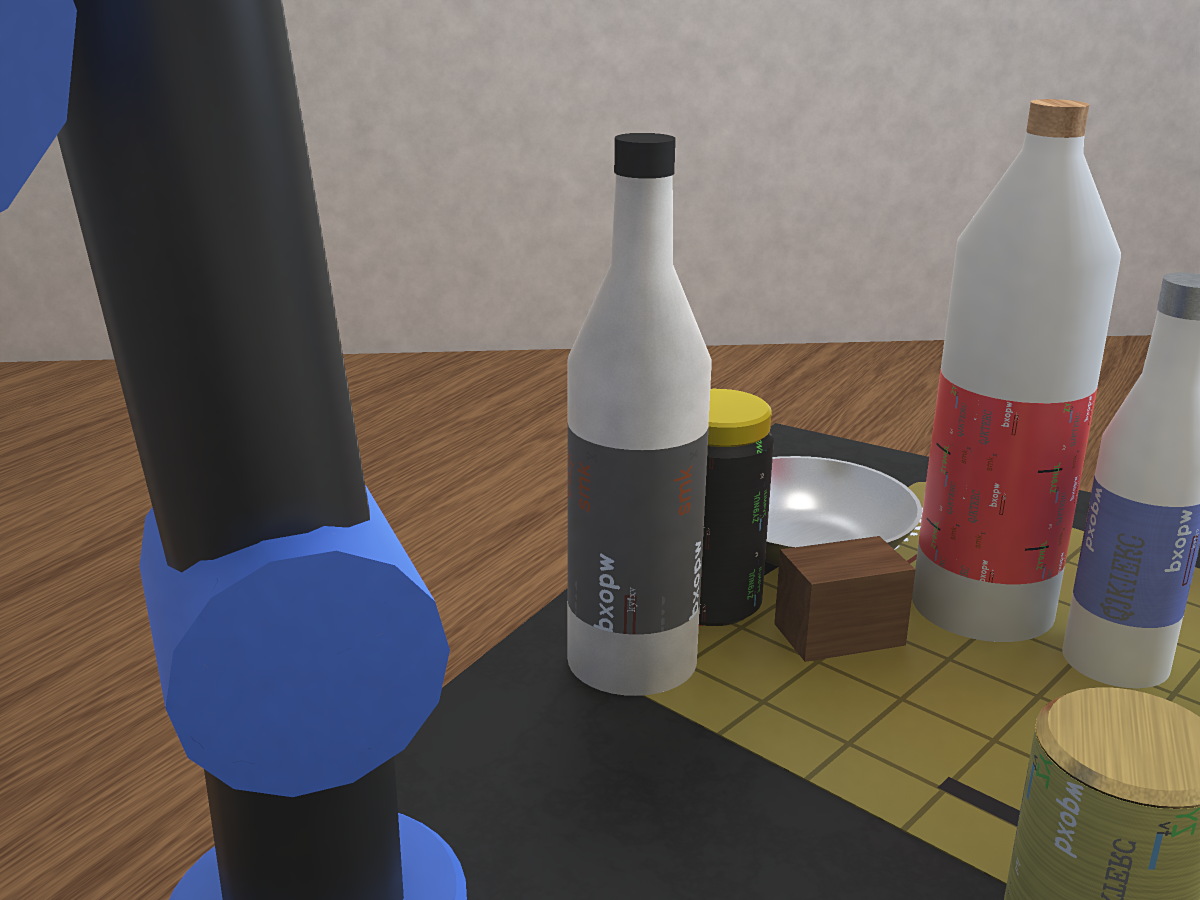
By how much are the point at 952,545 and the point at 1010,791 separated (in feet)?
0.542

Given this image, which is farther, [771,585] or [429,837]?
[771,585]

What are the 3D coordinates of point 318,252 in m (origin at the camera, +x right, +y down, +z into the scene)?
(-0.089, -0.062, 0.391)

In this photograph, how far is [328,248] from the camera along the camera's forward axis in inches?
134.84

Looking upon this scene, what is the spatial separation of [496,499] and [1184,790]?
227.3 centimetres

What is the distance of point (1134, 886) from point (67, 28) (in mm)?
453

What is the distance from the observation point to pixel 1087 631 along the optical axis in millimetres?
711

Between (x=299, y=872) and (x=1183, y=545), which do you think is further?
(x=1183, y=545)

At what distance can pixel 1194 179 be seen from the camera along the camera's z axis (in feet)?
11.831

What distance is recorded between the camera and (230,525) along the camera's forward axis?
397 millimetres

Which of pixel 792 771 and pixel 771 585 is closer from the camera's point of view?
pixel 792 771

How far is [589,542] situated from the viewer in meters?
0.668

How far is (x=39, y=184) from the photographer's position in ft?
10.756

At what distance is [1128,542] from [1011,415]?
0.092 m

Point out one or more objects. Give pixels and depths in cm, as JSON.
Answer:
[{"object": "bottle", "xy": [1017, 389], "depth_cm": 68.9}]

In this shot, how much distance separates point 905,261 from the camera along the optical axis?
11.857 feet

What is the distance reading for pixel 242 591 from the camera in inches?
15.26

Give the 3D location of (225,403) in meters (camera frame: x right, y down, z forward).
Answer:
(-0.114, -0.014, 0.379)
